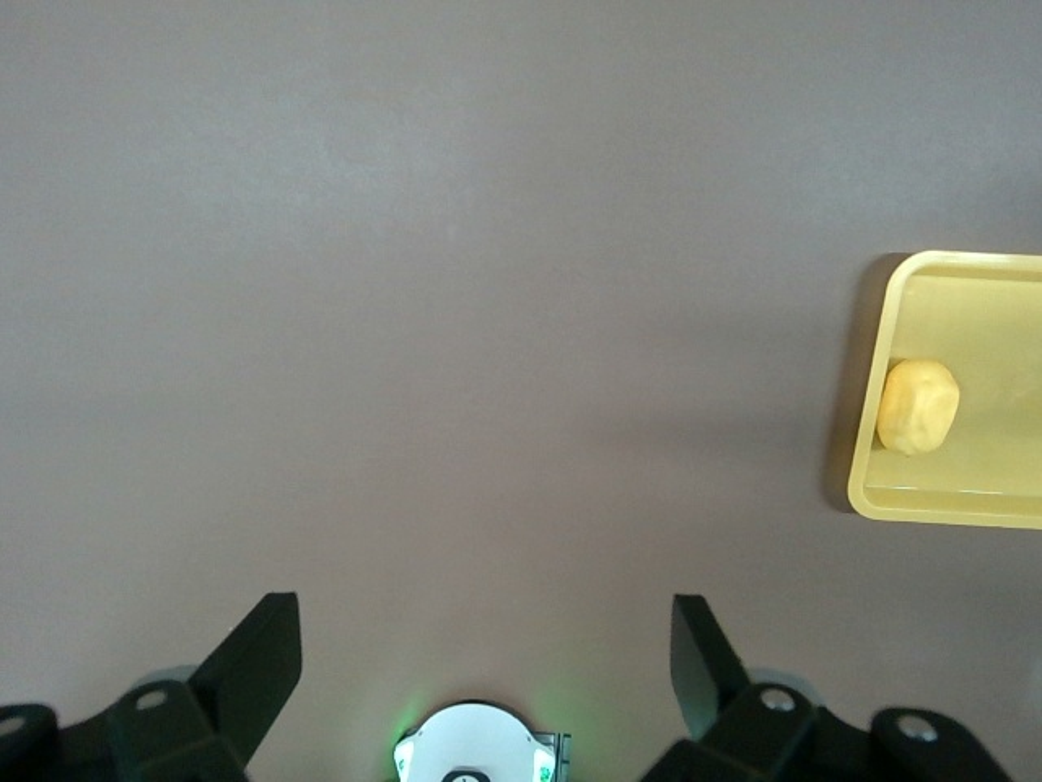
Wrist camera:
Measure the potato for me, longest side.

Based on the photo, the length of the potato is estimated at 8.7 centimetres.

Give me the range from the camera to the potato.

In camera coordinates, the potato has a depth of 54.9 centimetres.

